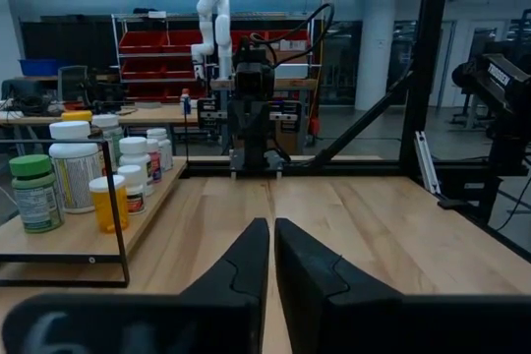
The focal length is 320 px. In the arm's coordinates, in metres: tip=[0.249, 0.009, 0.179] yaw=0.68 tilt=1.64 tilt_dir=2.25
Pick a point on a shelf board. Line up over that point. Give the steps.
Shelf board: at (78, 239)
Going straight down, the gripper lands: below the picture
Offset right in the picture ≈ -0.225 m
Offset up in the picture ≈ 0.262 m
Picture right, in the arm's axes = (cos(yaw), sin(yaw)) = (cos(0.68), sin(0.68)) = (0.778, 0.629)
Picture up, in the arm's axes = (-sin(yaw), cos(yaw)) = (-0.629, 0.778)
Move = offset right × picture right + offset up × picture up = -0.225 × (0.778, 0.629) + 0.262 × (-0.629, 0.778) = (-0.340, 0.062) m
Target = tip + move = (0.249, 0.009) + (-0.340, 0.062) = (-0.091, 0.071) m
Distance to move = √((-0.340)² + 0.062²) = 0.346 m
Already lined up (within 0.02 m)? 0.346 ≥ 0.02, so no
